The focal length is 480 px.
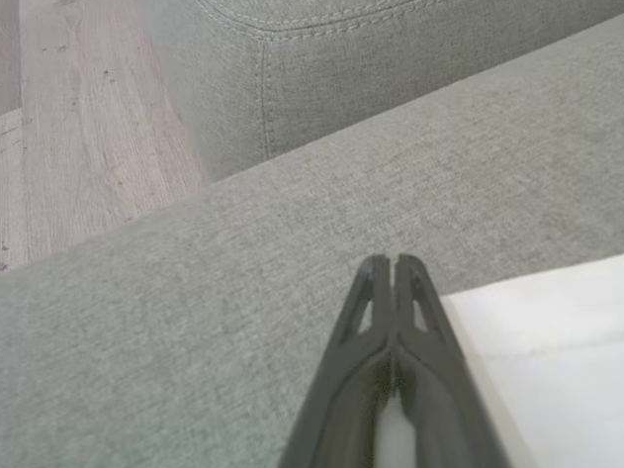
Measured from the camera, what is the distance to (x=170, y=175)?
2.344 feet

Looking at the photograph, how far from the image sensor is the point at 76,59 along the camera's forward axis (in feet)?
3.056

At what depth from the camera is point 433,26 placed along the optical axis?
281 millimetres

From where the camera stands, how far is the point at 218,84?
0.310 m

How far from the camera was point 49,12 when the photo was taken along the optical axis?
1.055 metres

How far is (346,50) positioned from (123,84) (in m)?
0.682

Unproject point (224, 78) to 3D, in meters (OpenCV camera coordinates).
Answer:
(-0.051, -0.094, 0.305)

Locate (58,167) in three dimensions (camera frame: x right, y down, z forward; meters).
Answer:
(-0.366, -0.097, 0.770)

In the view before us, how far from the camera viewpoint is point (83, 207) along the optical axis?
713 millimetres

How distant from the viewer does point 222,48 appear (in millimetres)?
302

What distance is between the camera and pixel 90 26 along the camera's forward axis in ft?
3.269

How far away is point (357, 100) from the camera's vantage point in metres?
0.290

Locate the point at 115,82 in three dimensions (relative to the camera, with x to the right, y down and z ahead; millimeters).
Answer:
(-325, -254, 867)
